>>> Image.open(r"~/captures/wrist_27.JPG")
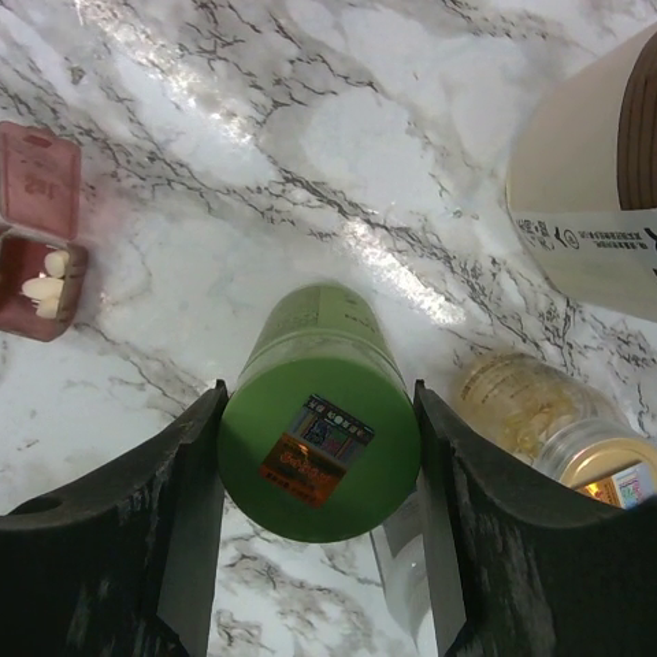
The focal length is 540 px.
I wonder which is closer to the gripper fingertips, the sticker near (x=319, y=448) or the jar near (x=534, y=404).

sticker

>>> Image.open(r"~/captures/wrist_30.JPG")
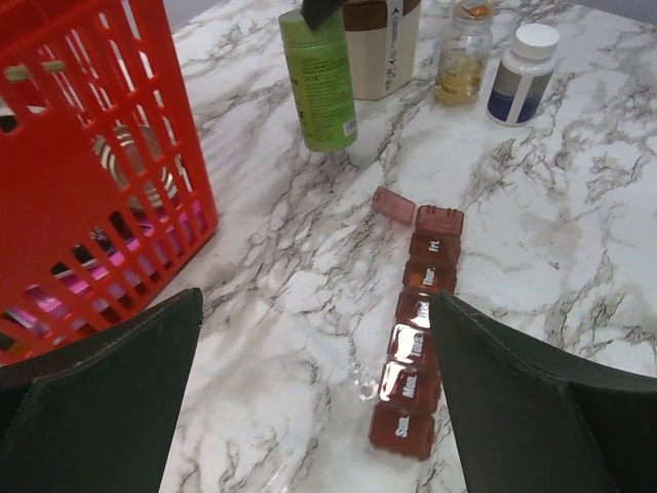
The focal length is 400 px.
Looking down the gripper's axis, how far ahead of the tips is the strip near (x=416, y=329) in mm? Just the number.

61

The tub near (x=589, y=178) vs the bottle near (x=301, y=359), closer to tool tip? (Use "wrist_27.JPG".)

bottle

